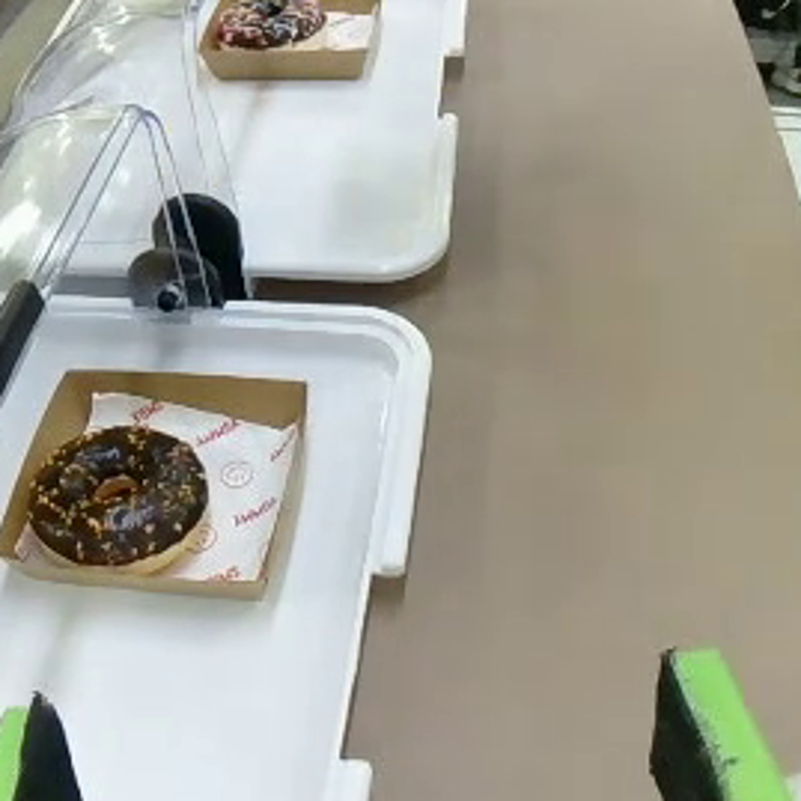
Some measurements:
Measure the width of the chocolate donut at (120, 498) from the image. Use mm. 90 millimeters
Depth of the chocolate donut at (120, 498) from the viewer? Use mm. 547 millimeters
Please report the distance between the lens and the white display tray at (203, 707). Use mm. 480 millimeters
